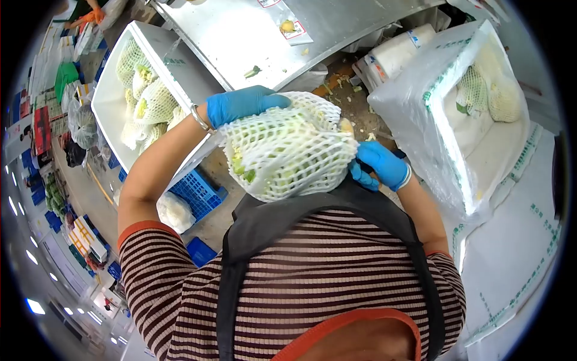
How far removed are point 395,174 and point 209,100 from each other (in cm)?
33.4

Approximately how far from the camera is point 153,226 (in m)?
0.191

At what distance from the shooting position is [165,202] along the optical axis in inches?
52.54

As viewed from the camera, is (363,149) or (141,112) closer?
(363,149)

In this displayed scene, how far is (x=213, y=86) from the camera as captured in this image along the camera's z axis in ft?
1.741

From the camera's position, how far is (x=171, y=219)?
1.355m

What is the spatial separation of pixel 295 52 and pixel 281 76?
9.3 centimetres

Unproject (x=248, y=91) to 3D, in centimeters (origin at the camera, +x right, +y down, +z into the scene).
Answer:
(-5.9, -14.1, 27.4)

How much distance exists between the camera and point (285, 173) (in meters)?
0.247

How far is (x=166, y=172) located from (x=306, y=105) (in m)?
0.261

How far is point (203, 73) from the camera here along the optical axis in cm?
51.7

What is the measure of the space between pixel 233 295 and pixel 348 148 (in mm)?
218

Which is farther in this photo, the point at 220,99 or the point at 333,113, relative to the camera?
the point at 333,113

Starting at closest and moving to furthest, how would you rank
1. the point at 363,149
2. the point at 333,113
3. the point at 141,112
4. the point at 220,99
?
the point at 220,99 → the point at 363,149 → the point at 333,113 → the point at 141,112

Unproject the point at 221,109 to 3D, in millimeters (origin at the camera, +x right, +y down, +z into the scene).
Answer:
(-95, -103, 251)

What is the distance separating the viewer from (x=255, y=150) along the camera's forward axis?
0.237 metres

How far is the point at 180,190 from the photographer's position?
5.120ft

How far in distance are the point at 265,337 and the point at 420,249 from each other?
0.646 ft

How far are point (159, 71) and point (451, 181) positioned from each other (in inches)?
34.46

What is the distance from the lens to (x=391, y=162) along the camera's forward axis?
28.5 cm

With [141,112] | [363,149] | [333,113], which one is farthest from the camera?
[141,112]

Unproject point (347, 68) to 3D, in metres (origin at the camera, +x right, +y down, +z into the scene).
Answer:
(0.465, -0.815, 1.133)
